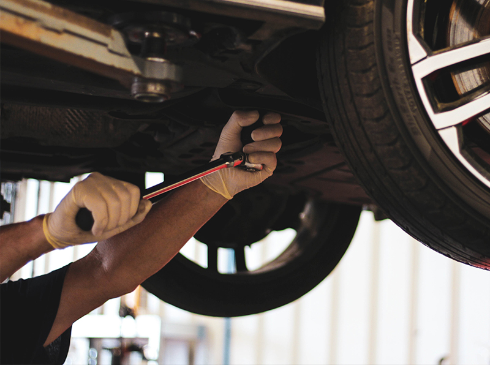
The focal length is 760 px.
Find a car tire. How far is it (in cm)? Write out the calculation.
Pixel: (267, 278)
Edge pixels: (166, 302), (356, 226)
Size in pixels = √((356 - 166)² + (302 - 226)²) = 205 px
Actual size ≈ 54.6 cm
Depth = focal length · actual size / size in pixels = 760 · 54.6 / 205 = 202.4 cm
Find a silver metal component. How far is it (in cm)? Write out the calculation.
Pixel: (150, 90)
Edge pixels: (131, 87), (169, 93)
Size in pixels = √((169 - 131)² + (93 - 87)²) = 38 px
Actual size ≈ 5.7 cm
Depth = focal length · actual size / size in pixels = 760 · 5.7 / 38 = 114.0 cm
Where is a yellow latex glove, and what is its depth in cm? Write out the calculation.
Pixel: (103, 207)
Edge pixels: (43, 230), (138, 195)
Size in pixels = √((138 - 43)² + (230 - 195)²) = 101 px
Actual size ≈ 19.3 cm
Depth = focal length · actual size / size in pixels = 760 · 19.3 / 101 = 145.2 cm
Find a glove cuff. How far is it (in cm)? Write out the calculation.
Pixel: (50, 236)
Edge pixels: (43, 219), (60, 248)
Size in pixels = √((60 - 43)² + (248 - 219)²) = 34 px
Actual size ≈ 6.7 cm
Depth = focal length · actual size / size in pixels = 760 · 6.7 / 34 = 149.8 cm
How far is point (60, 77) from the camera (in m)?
1.264
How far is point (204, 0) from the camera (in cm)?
106.7
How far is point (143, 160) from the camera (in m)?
1.767
